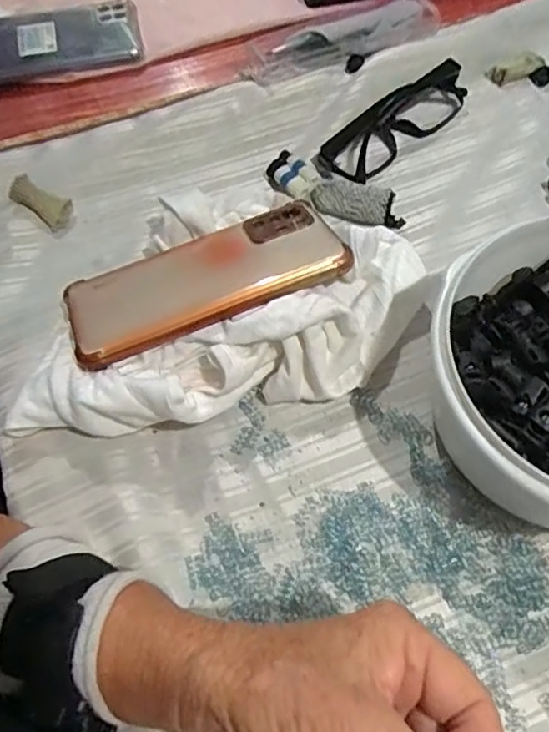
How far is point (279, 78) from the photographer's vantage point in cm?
45.6

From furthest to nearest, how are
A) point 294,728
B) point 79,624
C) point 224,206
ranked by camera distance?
point 224,206
point 79,624
point 294,728

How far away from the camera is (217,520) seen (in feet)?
1.018

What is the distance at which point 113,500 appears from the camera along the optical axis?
0.305 metres

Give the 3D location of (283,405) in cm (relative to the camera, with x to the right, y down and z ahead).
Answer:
(0.5, 2.3, 33.9)

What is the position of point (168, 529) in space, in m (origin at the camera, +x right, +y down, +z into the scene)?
(-0.056, 0.087, 0.305)

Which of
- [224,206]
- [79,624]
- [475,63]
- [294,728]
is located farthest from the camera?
[475,63]

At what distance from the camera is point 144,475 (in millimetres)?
319

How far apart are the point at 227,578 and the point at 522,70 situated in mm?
444

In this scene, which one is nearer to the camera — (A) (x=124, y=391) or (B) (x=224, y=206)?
(A) (x=124, y=391)

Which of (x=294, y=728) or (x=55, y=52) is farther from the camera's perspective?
(x=55, y=52)

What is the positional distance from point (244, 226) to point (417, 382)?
14.3 centimetres

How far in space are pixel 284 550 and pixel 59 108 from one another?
40.6 cm

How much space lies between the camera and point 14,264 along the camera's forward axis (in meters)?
0.400

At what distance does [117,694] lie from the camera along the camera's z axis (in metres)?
0.225

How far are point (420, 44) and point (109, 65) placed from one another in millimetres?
259

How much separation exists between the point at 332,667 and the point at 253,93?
1.336 ft

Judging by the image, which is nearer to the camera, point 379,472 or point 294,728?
point 294,728

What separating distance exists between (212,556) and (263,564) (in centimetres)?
2.7

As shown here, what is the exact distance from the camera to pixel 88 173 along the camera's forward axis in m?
0.428

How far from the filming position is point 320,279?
12.95 inches

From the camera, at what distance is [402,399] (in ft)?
1.108

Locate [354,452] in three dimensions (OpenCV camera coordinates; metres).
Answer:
(0.045, 0.049, 0.325)
